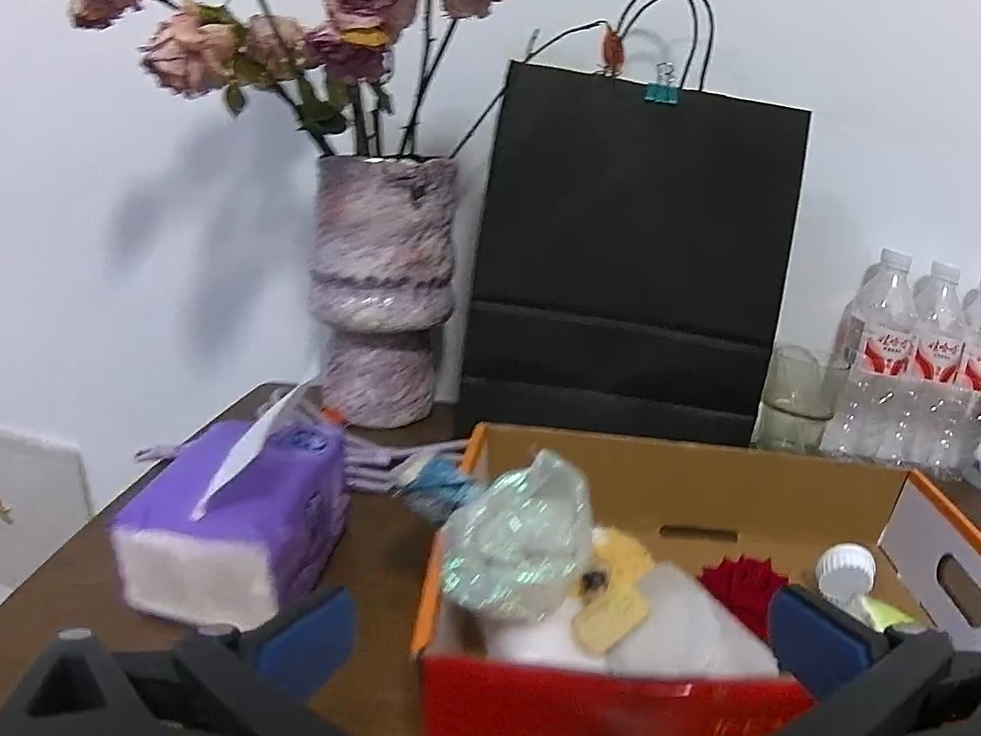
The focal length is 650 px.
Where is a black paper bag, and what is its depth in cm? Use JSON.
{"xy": [636, 238], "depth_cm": 50.5}
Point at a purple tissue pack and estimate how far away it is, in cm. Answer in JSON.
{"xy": [258, 548], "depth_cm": 28.3}
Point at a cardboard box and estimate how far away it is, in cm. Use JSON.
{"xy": [698, 505], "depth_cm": 45.9}
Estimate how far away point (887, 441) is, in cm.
63.9
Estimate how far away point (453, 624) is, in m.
0.279
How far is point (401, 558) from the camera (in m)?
0.400
